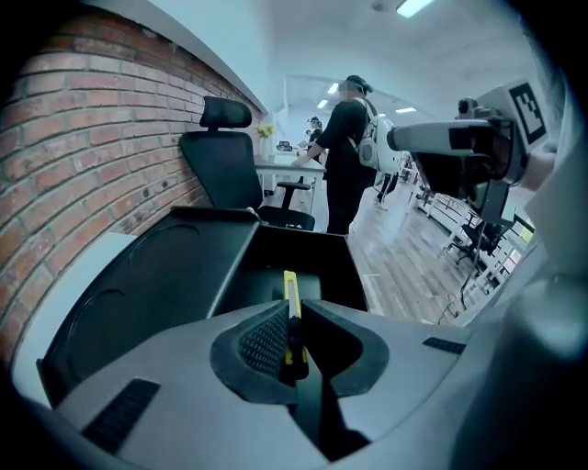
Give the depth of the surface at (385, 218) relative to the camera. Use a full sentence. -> The z-distance from the camera to the surface at (385, 218) is 225.7 centimeters.
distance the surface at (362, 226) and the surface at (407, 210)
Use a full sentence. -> The real-world distance between the surface at (362, 226) and the surface at (407, 210) is approximately 172.2 centimeters.
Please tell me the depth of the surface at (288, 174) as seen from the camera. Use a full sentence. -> The distance between the lens and the surface at (288, 174) is 106.4 centimeters.
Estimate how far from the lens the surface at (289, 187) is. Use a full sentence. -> The surface at (289, 187) lies at roughly 97.3 centimeters from the camera.
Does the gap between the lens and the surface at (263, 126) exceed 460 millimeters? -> yes
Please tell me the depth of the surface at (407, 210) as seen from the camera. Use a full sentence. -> The surface at (407, 210) has a depth from the camera of 267.8 centimeters.
